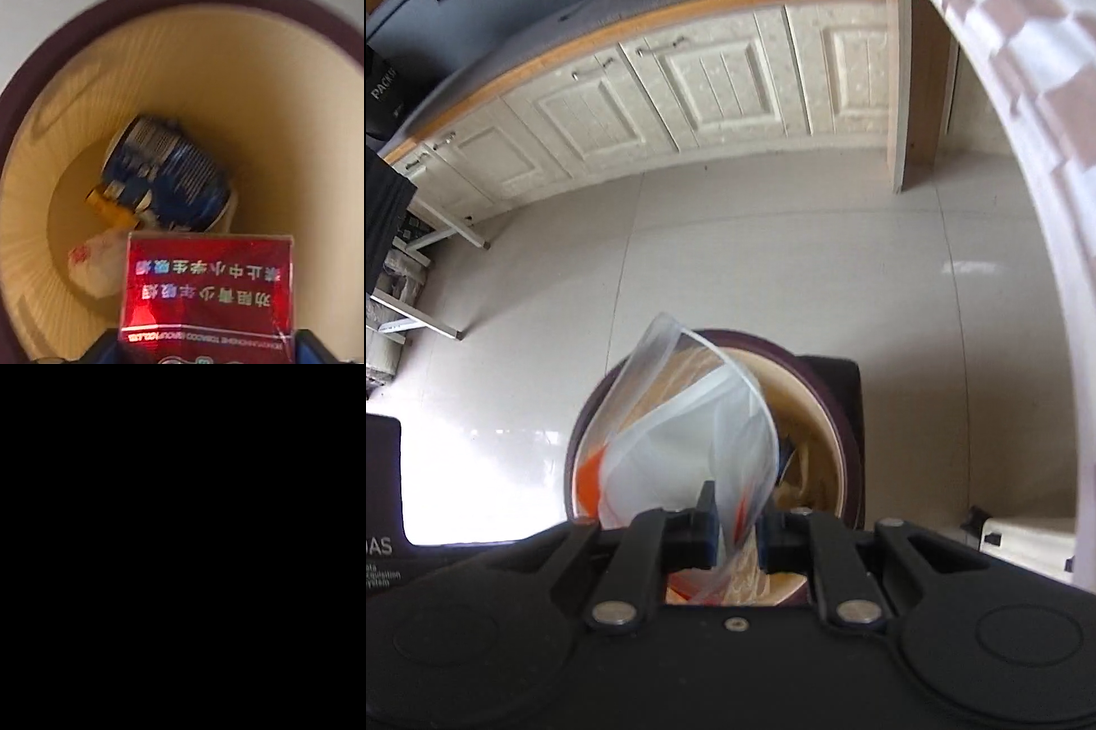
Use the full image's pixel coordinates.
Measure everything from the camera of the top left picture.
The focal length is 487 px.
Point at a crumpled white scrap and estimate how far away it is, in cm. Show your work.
Pixel: (96, 268)
Edges: (92, 297), (100, 233)
Size in the image = sqrt((100 - 92)^2 + (297 - 233)^2) = 64 px
Real size ≈ 5.4 cm
Distance = focal length * real size / size in the image = 487 * 5.4 / 64 = 41.1 cm
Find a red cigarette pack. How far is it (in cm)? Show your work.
Pixel: (210, 339)
Edges: (118, 351), (294, 358)
Size in the image = sqrt((294 - 118)^2 + (358 - 351)^2) = 176 px
Real size ≈ 5.0 cm
Distance = focal length * real size / size in the image = 487 * 5.0 / 176 = 13.8 cm
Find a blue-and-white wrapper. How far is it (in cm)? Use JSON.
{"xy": [171, 177], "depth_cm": 39.0}
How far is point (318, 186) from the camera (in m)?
0.35
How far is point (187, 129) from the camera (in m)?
0.41
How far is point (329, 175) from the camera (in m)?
0.33
